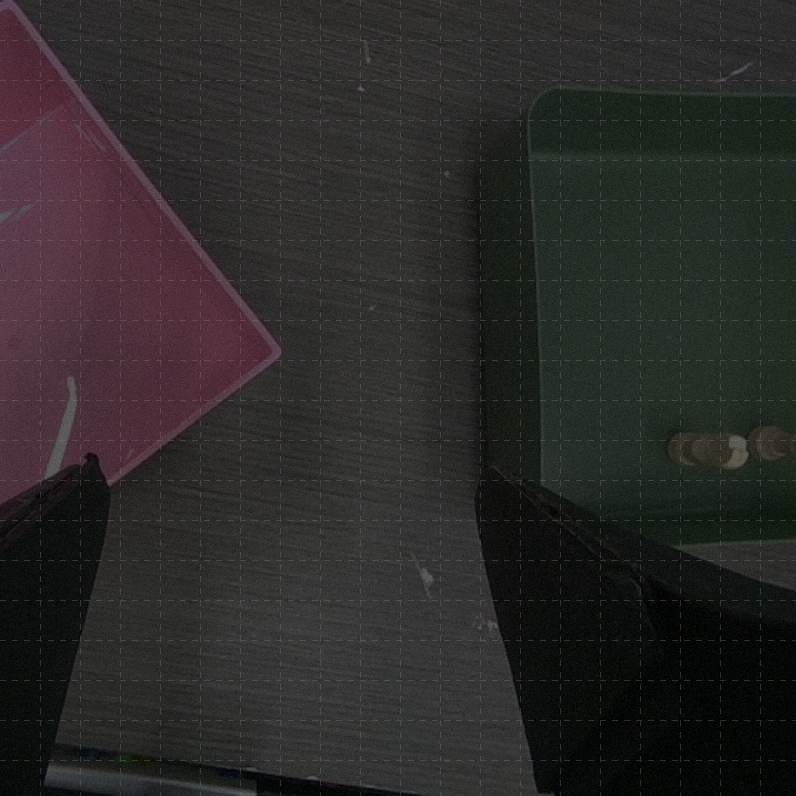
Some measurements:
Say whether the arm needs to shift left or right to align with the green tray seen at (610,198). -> right
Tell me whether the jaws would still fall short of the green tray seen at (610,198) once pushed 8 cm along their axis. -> yes
